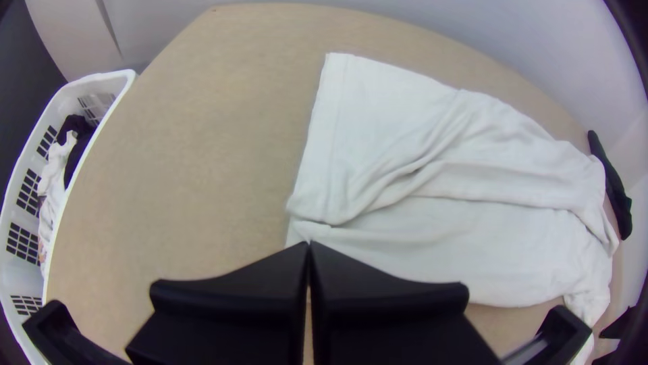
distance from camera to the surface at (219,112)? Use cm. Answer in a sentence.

Measured from the camera, the surface at (219,112) is 20.8 cm away.

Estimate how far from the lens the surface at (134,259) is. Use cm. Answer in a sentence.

Measured from the camera, the surface at (134,259) is 14.7 cm away.

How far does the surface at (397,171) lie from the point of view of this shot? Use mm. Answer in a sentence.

From the lens, the surface at (397,171) is about 168 mm away.

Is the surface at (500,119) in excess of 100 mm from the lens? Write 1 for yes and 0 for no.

1

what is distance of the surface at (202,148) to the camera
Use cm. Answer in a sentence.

Along the camera's viewing axis, the surface at (202,148) is 19.0 cm out.

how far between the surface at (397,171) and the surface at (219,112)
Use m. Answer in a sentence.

Between the surface at (397,171) and the surface at (219,112), the distance is 0.171 m.

